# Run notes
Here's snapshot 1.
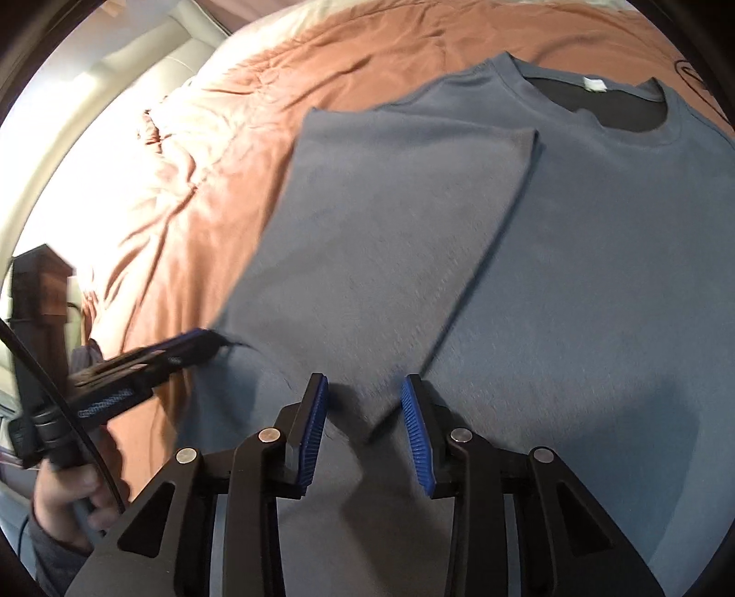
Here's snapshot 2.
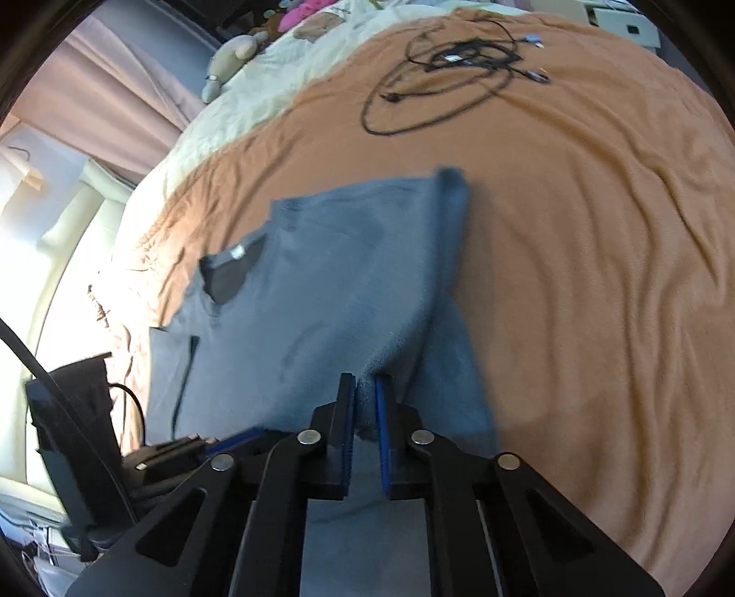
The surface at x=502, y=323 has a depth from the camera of 5.8in.
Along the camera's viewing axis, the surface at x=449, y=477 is 2.5in out.
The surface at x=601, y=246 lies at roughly 5.0in from the camera.
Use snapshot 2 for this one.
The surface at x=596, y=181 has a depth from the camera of 5.3in.
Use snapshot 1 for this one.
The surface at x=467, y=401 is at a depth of 4.3in.
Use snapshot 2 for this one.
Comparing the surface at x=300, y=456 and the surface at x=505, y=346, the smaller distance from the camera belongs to the surface at x=300, y=456.
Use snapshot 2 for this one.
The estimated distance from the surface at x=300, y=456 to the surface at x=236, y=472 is 0.8in.
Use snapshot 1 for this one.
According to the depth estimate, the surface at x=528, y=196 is 4.9in from the camera.
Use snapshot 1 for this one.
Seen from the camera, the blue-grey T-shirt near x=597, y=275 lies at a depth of 3.9in.
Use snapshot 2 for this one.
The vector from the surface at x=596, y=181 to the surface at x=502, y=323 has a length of 4.9in.
